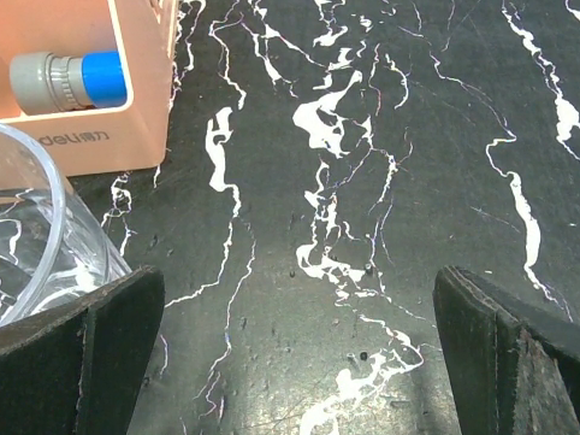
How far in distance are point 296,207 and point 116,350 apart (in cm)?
12.1

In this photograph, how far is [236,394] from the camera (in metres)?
0.184

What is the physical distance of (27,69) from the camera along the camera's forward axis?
9.32 inches

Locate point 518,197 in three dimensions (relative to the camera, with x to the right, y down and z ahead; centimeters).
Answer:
(10.6, -0.9, 21.2)

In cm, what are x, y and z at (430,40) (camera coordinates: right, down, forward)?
(8.0, -10.1, 26.6)

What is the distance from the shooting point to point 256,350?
0.192 meters

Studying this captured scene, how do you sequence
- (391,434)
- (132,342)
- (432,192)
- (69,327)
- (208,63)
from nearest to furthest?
(69,327), (132,342), (391,434), (432,192), (208,63)

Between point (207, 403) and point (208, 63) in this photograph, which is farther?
point (208, 63)

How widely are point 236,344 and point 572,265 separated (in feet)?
0.478

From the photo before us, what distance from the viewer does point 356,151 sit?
9.20 inches

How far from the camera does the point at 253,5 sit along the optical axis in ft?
0.967

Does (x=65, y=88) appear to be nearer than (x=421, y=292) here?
No

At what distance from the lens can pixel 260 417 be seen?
0.588 feet

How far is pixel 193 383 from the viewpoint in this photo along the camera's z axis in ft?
0.618

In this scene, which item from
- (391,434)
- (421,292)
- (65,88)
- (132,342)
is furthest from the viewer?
(65,88)

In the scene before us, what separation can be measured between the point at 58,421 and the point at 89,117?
0.150 metres

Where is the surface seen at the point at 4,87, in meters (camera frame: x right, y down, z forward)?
(-0.147, -0.067, 0.253)

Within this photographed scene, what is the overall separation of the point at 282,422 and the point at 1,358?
12.2cm

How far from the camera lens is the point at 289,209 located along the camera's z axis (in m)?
0.222

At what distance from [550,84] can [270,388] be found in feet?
0.683

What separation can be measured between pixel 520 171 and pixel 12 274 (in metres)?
0.239

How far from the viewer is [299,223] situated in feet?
0.714

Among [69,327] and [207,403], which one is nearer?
[69,327]
